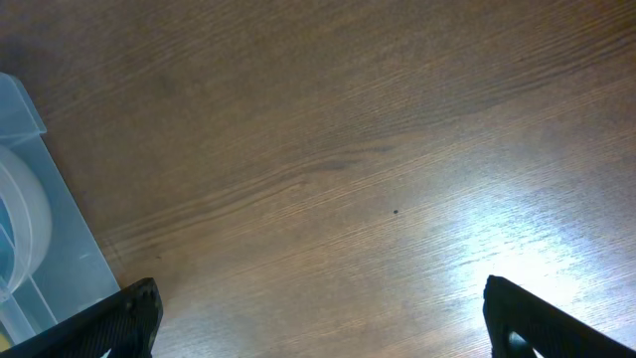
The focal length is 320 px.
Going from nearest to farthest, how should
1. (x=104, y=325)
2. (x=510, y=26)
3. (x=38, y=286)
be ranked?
1. (x=104, y=325)
2. (x=510, y=26)
3. (x=38, y=286)

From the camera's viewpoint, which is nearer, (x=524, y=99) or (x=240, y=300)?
(x=524, y=99)

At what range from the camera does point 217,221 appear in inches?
14.53

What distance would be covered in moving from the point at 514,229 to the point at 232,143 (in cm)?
32.2

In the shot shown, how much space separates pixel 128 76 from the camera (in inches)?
13.64

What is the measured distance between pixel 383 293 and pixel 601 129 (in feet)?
0.935

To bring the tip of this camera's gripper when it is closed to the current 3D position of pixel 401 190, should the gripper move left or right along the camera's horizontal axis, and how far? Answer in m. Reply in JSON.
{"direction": "right", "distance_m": 0.094}

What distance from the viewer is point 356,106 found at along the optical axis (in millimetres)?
337

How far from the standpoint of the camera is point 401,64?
0.327 m

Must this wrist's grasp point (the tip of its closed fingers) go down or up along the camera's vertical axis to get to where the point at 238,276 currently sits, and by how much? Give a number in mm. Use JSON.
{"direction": "down", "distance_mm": 82}

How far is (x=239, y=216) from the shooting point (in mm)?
366

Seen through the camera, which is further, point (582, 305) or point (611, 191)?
point (582, 305)

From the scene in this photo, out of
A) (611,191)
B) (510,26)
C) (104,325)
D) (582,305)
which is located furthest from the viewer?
(582,305)

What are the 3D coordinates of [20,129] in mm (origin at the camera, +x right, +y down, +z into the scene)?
(-334, -54, 362)

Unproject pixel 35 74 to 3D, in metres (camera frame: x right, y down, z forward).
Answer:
(-0.309, -0.115, 0.353)

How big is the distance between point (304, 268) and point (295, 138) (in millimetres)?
149

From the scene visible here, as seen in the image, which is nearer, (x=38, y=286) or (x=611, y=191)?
(x=611, y=191)

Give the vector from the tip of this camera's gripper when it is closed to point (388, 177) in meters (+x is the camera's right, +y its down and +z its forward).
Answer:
(0.079, -0.035, 0.253)

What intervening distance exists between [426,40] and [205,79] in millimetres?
232

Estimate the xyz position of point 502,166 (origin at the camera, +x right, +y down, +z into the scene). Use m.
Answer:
(0.198, -0.012, 0.338)

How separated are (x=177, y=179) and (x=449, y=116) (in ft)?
0.995

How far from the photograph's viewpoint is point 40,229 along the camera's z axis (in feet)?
1.109

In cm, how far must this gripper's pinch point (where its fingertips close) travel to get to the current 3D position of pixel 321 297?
30.2

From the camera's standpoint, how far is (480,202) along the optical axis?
346 millimetres

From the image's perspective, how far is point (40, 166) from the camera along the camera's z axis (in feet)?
1.209

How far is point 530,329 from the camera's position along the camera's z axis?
0.231 feet
